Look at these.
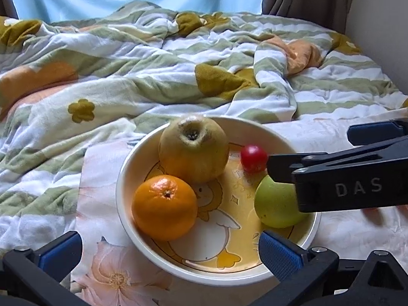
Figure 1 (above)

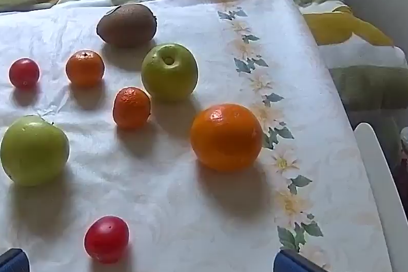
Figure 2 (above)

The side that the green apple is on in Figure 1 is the right.
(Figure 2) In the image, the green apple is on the left.
